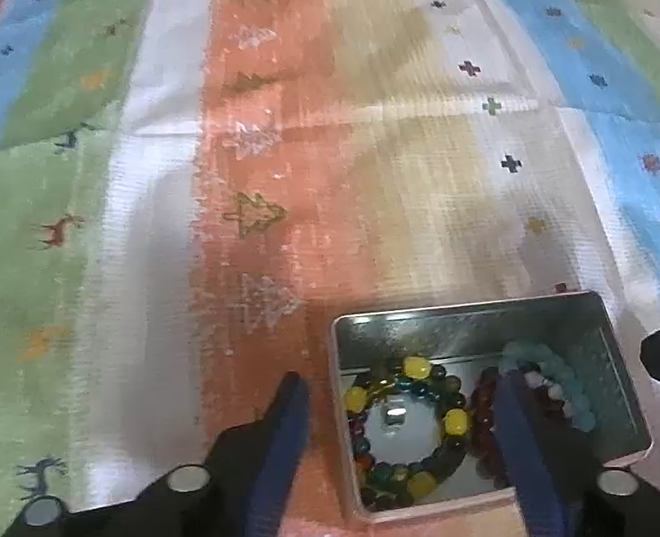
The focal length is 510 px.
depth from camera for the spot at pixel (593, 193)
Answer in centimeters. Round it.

35 cm

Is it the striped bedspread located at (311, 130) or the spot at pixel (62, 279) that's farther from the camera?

the striped bedspread located at (311, 130)

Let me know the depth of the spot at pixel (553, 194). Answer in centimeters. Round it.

35 cm

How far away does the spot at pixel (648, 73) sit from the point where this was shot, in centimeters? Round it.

45 cm

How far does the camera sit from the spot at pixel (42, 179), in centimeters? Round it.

34 cm

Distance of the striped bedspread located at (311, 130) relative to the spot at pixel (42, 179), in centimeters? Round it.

21 cm

